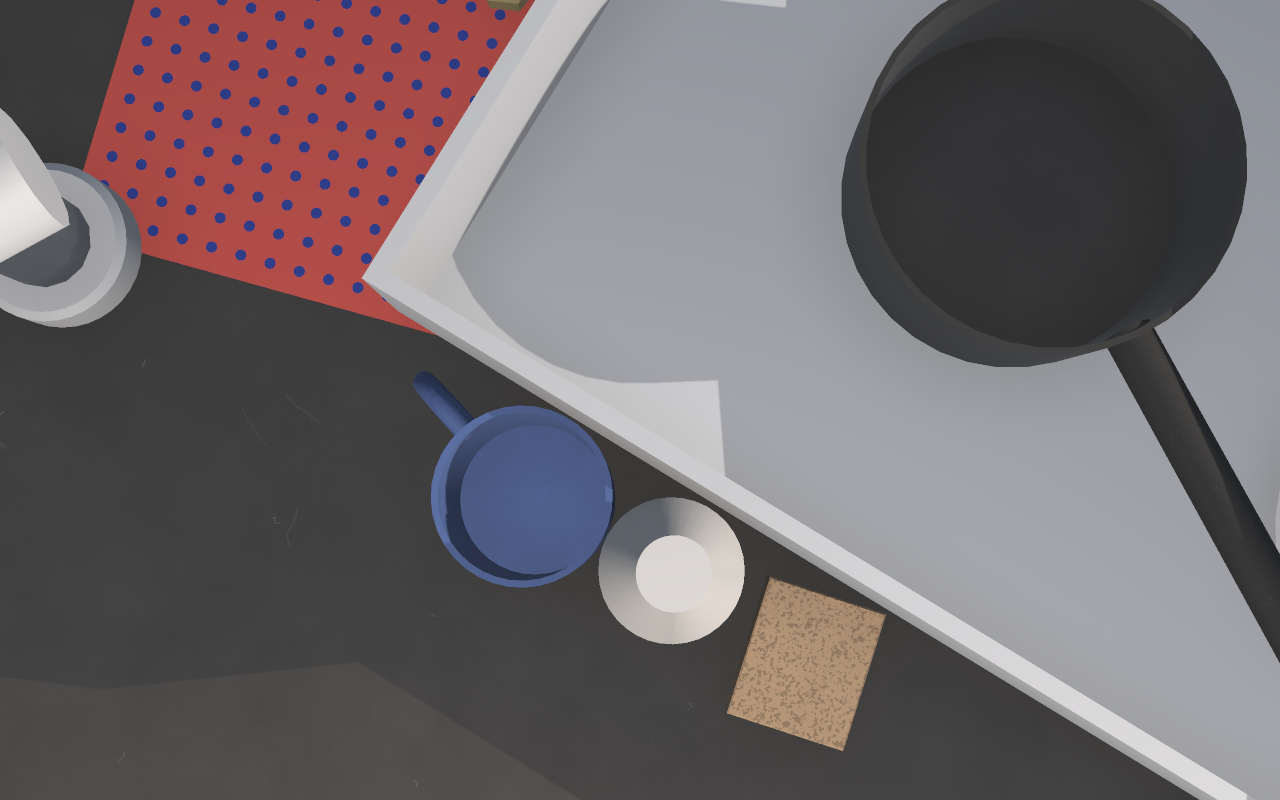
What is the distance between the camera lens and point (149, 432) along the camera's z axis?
2.945 feet

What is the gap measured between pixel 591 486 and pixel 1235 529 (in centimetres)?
29.8

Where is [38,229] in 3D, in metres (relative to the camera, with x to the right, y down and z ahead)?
(-0.247, -0.070, 0.756)

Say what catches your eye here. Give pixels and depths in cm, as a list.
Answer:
- pot (1062,212): 89.7 cm
- bottle (671,570): 71.9 cm

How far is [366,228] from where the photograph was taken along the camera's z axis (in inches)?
35.54

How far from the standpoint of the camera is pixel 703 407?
894 millimetres

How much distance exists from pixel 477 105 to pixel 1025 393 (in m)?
0.304

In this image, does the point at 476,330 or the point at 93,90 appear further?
the point at 93,90

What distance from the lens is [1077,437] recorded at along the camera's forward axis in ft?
2.932

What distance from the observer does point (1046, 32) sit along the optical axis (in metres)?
0.889

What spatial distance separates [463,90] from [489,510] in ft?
0.678

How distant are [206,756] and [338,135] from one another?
1.010 feet

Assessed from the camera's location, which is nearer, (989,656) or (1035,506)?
(989,656)

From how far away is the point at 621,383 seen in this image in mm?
895

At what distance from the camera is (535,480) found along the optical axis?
892mm

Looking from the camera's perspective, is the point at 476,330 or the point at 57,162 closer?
the point at 476,330

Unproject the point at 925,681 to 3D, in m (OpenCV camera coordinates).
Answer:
(0.138, 0.136, 0.890)

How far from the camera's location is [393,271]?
79.0cm
